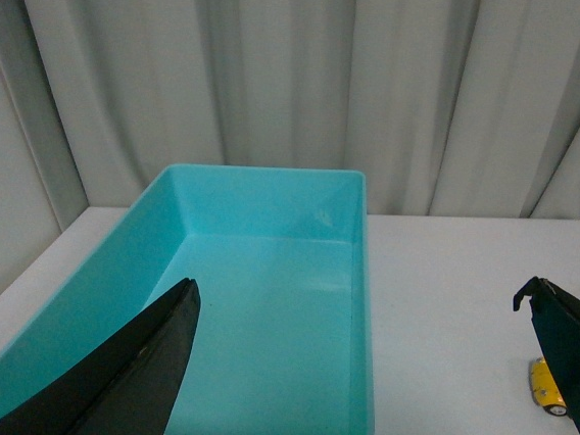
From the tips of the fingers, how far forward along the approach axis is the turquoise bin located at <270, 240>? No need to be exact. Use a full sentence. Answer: Looking down the gripper's axis, the fingertips are behind the turquoise bin located at <270, 240> by 14 inches.
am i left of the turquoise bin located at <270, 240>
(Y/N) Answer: N
